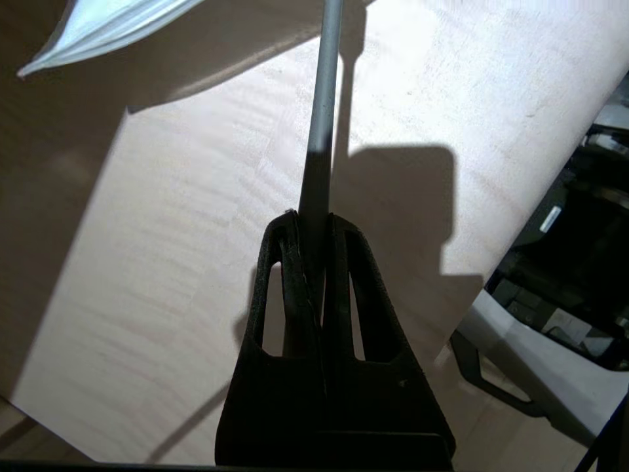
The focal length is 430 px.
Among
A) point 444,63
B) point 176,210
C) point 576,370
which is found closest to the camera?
point 444,63

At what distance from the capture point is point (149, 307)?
22.7 cm

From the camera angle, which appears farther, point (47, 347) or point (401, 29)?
point (47, 347)

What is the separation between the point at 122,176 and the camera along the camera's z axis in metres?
0.22

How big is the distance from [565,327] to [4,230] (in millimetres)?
778

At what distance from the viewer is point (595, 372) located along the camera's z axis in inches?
27.58

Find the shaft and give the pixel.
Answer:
(321, 99)

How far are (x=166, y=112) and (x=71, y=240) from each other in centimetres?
9.1

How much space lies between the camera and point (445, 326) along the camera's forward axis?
21.5cm

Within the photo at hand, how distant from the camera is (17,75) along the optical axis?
22.0 centimetres

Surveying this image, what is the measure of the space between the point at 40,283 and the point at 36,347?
41 millimetres

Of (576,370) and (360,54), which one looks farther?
(576,370)

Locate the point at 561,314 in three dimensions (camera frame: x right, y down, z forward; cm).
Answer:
(39.8, 12.9, 72.7)

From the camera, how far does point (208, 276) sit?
0.725 ft

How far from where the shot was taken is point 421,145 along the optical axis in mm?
202

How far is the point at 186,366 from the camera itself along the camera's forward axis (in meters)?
0.23

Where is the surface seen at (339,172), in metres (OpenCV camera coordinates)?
(0.011, -0.031, 0.207)

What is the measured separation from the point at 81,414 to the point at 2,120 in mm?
178
